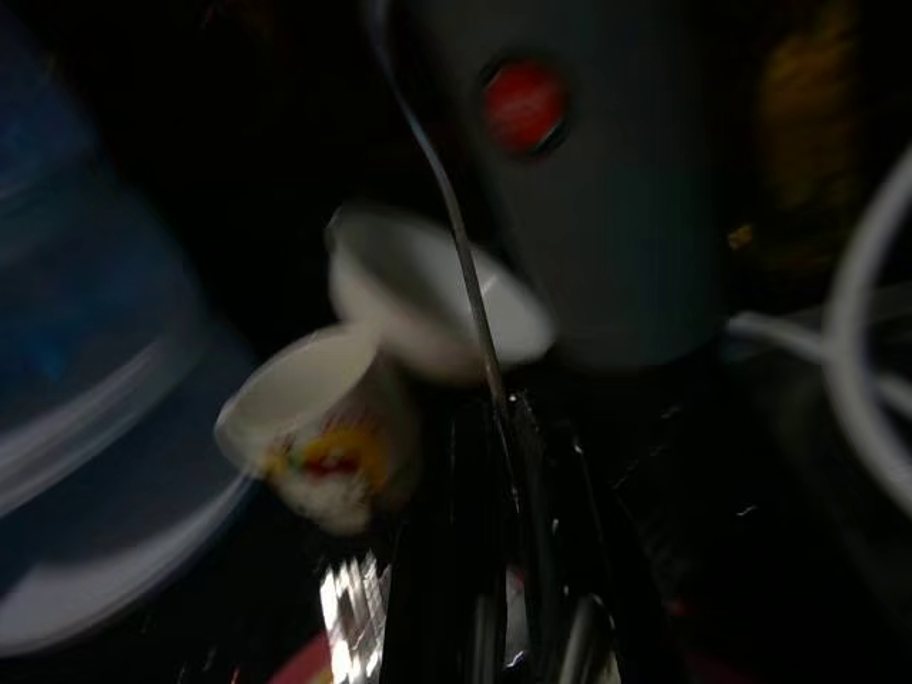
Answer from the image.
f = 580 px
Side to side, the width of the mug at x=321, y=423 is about 3 inches.
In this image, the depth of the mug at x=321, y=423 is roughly 11 inches.
